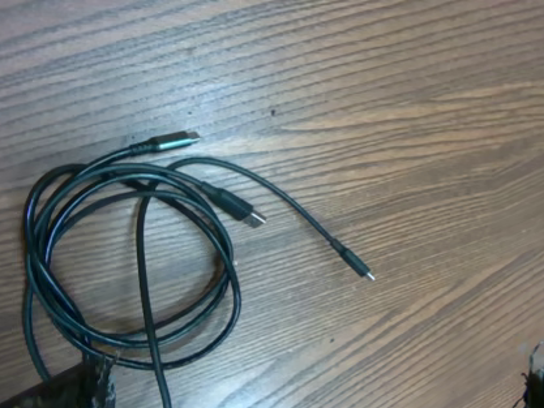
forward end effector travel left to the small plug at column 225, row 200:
19.1 cm.
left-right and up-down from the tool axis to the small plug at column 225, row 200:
Left by 6.7 cm, then down by 3.0 cm.
